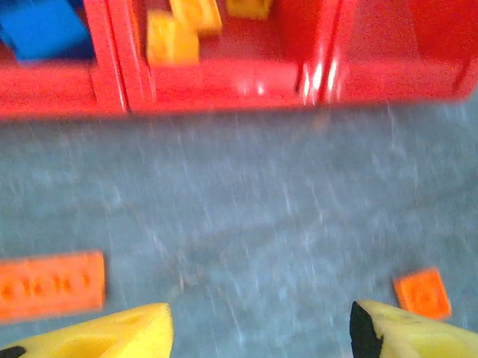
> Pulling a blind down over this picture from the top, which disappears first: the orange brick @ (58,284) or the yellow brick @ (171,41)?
the yellow brick
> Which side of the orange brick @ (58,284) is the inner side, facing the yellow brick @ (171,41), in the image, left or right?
right
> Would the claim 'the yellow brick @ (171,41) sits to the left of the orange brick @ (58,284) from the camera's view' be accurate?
no
